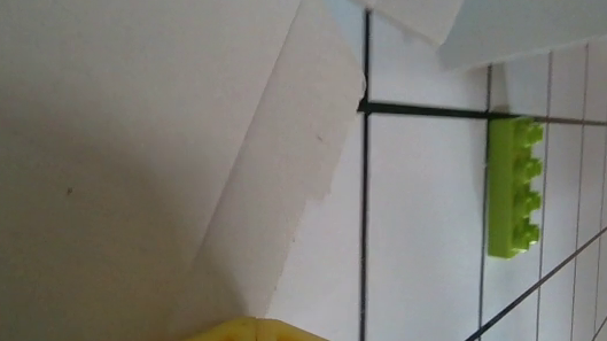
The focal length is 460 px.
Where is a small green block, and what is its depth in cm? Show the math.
Position in the image: (513, 138)
Opposite edges: (512, 256), (516, 119)
Size in pixels = sqrt((516 - 512)**2 + (256 - 119)**2) = 137 px
Real size ~ 6.3 cm
Distance from the camera = focal length * real size / size in pixels = 460 * 6.3 / 137 = 21.2 cm
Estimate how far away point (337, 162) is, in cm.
12.5
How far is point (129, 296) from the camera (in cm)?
8.3
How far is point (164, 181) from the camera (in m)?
0.087
